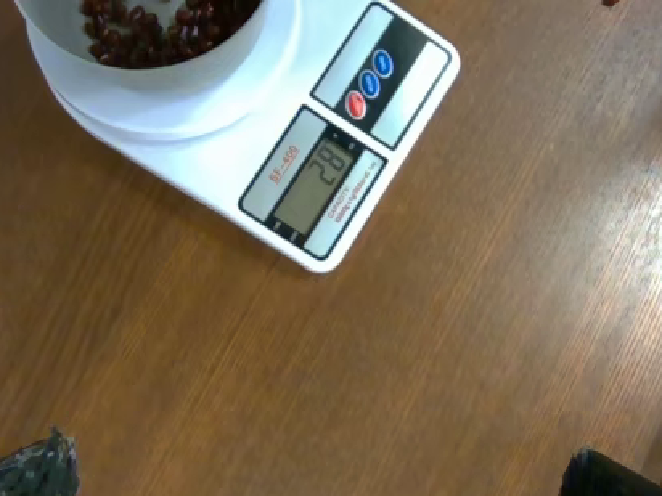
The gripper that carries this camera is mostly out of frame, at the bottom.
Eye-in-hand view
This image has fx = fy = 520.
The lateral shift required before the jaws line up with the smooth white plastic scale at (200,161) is 67 mm to the left.
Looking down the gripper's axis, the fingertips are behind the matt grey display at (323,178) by 209 mm.
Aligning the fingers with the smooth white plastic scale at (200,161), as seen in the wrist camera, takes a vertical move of 12 mm up.
